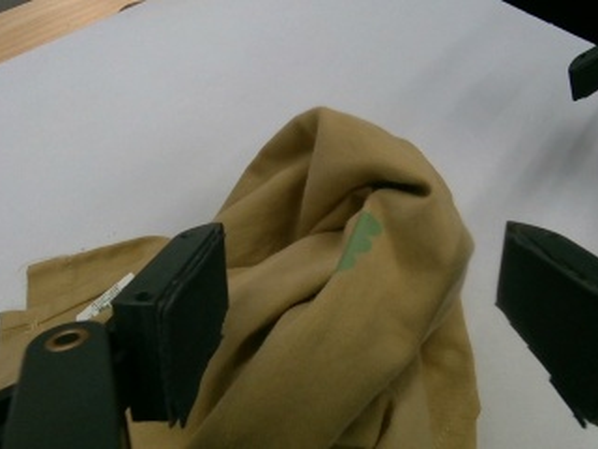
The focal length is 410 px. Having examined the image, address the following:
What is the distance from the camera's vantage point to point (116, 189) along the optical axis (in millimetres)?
253

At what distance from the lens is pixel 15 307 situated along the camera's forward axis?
21.3 cm

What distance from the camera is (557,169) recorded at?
10.93 inches

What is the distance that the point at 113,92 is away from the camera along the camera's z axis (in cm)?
29.7

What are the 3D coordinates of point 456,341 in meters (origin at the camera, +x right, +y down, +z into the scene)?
(0.081, 0.060, 0.203)

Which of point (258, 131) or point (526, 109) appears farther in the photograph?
point (526, 109)

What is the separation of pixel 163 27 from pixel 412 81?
209 millimetres

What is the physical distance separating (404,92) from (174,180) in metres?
0.185

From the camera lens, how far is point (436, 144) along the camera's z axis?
28.5cm

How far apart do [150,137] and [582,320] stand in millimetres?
266

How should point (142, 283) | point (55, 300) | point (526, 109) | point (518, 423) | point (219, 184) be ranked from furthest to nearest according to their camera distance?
point (526, 109) > point (219, 184) > point (55, 300) > point (518, 423) > point (142, 283)

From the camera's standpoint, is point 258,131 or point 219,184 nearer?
point 219,184

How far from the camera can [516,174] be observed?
10.76 inches

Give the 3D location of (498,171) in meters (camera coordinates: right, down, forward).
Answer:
(0.138, -0.037, 0.274)

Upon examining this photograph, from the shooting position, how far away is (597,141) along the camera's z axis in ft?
0.965

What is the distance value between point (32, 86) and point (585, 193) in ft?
1.292

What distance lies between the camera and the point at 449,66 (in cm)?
33.2
